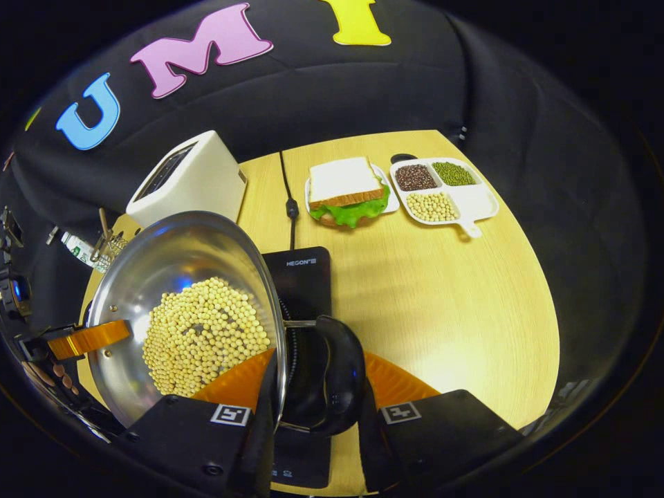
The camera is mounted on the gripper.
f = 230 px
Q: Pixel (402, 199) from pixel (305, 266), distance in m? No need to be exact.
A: The estimated distance from pixel (305, 266) to pixel (402, 199) is 0.18m.
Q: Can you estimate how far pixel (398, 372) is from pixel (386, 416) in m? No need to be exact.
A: distance from pixel (386, 416) to pixel (398, 372) is roughly 0.04m
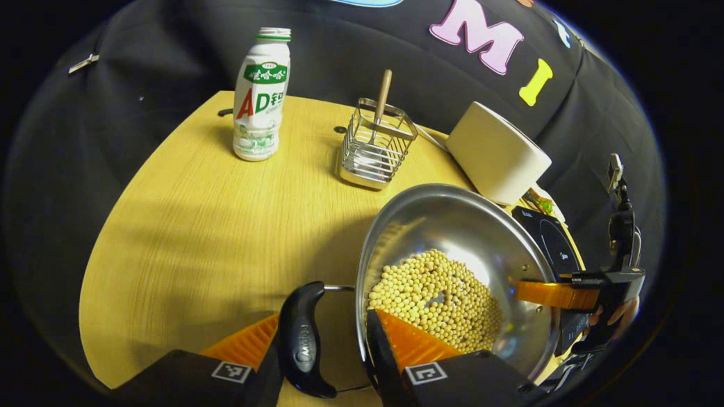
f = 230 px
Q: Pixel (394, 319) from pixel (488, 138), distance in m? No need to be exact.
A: The estimated distance from pixel (488, 138) to pixel (394, 319) is 0.44m.
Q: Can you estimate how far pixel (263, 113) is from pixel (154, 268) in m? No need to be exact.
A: distance from pixel (154, 268) to pixel (263, 113) is roughly 0.21m
